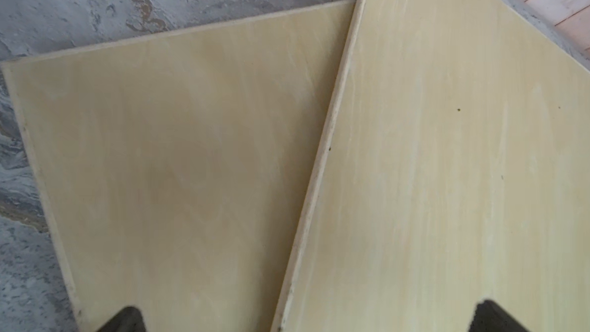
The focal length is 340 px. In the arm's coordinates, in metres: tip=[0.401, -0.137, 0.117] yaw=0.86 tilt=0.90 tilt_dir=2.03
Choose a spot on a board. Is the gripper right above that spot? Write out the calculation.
Board: pixel (170, 125)
Spot straight below the gripper: (243, 290)
Offset right in the picture ≈ -0.040 m
Offset up in the picture ≈ 0.070 m
Picture right, in the arm's axes = (cos(yaw), sin(yaw)) = (cos(0.86), sin(0.86)) = (0.652, 0.758)
Picture up, in the arm's axes = (-sin(yaw), cos(yaw)) = (-0.758, 0.652)
Move = offset right × picture right + offset up × picture up = -0.040 × (0.652, 0.758) + 0.070 × (-0.758, 0.652) = (-0.079, 0.015) m
New position = tip + move = (0.401, -0.137) + (-0.079, 0.015) = (0.322, -0.122) m
Length of the move = √((-0.079)² + 0.015²) = 0.080 m
Lined up (within 0.02 m)? 0.080 ≥ 0.02, so no
